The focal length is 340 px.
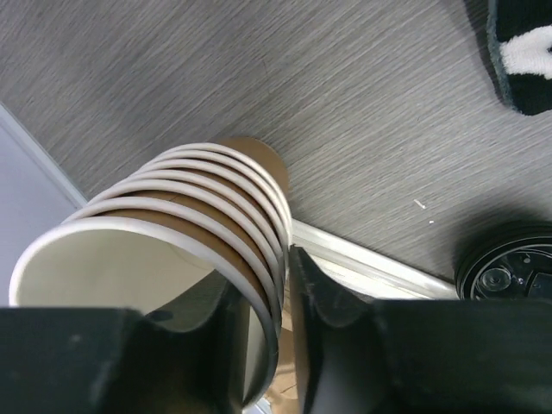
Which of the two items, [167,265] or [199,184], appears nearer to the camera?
[199,184]

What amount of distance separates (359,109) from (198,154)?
13.5 centimetres

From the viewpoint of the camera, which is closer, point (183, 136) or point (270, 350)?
point (270, 350)

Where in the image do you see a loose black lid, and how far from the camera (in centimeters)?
(509,272), 23.3 centimeters

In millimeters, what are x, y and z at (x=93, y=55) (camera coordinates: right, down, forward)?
(-135, -113, 248)

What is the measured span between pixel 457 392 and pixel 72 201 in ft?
1.37

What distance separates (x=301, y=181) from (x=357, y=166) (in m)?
0.04

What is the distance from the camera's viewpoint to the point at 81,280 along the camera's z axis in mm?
134

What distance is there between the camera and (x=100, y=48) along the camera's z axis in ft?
0.80

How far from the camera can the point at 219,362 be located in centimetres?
7.0

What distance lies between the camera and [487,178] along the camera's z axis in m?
0.23

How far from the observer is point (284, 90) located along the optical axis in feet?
0.77

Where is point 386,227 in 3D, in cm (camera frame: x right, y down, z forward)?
(8.6, 1.4, 26.4)

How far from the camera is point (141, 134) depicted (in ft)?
0.88

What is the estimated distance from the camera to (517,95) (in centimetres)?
19.7

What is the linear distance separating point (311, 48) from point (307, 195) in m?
0.10

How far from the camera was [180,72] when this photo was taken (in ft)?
0.79

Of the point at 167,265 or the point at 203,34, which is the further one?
the point at 203,34
